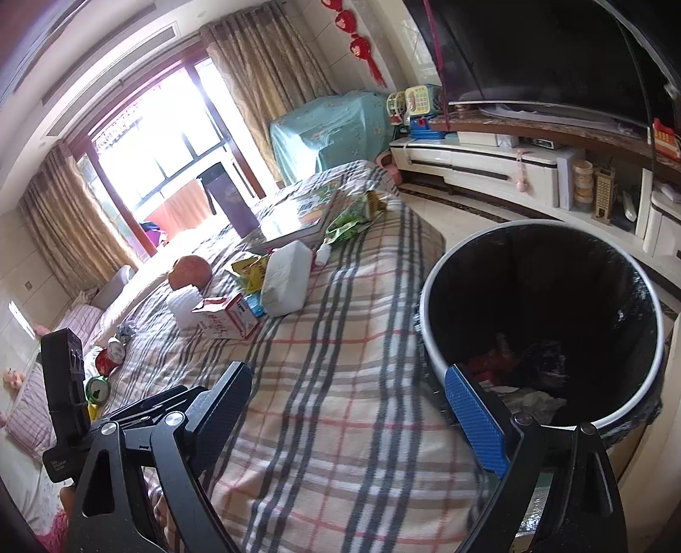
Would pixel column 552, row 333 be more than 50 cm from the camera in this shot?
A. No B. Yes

A

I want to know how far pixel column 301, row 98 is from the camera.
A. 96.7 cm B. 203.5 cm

B

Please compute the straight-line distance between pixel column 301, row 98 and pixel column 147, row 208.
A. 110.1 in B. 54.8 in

A

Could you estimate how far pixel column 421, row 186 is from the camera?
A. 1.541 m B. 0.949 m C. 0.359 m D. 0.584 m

A

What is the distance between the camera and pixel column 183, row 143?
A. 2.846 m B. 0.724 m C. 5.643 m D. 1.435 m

A

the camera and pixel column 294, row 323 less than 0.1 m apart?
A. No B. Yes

A

